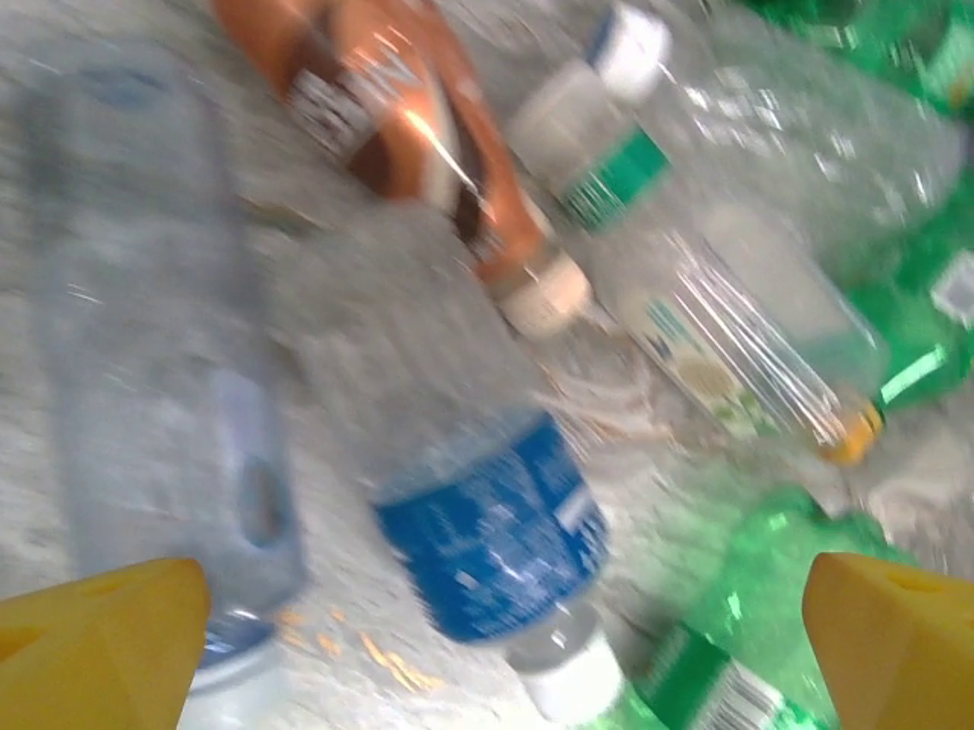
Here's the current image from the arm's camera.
[request] If this photo were turned upside down, which would then appear lower in it: the orange-brown bottle at (404, 123) or the blue label at (480, 533)?
[reply] the orange-brown bottle
[request] Suppose you tipped the photo onto its side so its top edge faced right. Which of the orange-brown bottle at (404, 123) or the blue label at (480, 533) would sit nearer the right edge?
[reply] the orange-brown bottle
